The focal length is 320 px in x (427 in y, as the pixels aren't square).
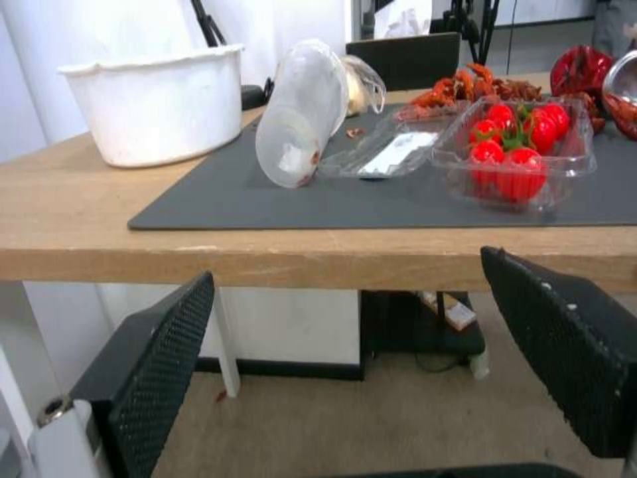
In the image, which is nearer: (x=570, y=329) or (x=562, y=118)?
(x=570, y=329)

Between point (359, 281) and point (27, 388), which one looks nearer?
point (359, 281)

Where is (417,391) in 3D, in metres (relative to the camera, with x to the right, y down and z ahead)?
(0.339, 0.381, 1.122)

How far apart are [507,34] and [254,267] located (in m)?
2.742

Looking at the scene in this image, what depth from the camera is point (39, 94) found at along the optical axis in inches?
36.07

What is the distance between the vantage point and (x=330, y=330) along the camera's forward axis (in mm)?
1094

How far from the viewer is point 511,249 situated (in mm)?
196

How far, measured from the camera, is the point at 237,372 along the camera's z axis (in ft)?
3.841

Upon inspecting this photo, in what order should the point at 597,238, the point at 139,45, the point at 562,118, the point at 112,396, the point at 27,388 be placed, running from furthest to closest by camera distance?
the point at 139,45
the point at 27,388
the point at 562,118
the point at 597,238
the point at 112,396

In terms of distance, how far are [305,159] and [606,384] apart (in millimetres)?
243

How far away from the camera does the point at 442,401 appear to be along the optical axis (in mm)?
1086

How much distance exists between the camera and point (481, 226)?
0.218 metres

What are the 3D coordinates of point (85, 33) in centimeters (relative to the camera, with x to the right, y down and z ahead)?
(-61.6, -41.8, 84.6)

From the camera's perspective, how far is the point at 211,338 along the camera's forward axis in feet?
3.875

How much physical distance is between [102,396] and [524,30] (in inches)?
114.65

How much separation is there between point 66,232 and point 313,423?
36.39 inches

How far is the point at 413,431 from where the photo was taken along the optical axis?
1.015 meters

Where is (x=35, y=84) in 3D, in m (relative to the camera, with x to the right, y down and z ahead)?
(-0.801, -0.340, 0.909)

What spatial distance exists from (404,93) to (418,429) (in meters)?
0.772

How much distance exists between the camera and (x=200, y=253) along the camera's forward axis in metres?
0.229

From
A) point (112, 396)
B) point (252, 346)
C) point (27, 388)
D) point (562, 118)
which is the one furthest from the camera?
point (252, 346)

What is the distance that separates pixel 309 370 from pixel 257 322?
0.748ft

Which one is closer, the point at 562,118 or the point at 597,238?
the point at 597,238
